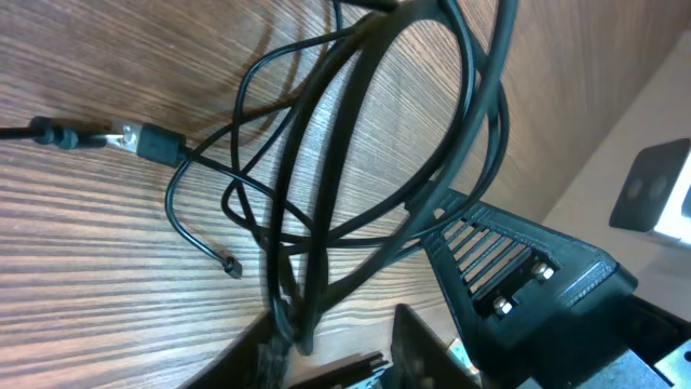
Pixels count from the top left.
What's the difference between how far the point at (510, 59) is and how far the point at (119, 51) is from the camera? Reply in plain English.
Estimated 182 mm.
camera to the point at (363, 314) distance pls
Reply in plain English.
Roughly 411 mm.
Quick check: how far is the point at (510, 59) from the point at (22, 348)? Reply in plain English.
Around 390 mm, point to point.
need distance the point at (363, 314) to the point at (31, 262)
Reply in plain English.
Approximately 324 mm.
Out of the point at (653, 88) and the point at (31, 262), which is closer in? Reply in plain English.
The point at (31, 262) is closer.
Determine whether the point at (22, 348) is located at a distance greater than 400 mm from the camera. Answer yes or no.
No.
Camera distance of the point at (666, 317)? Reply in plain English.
About 109 mm from the camera.
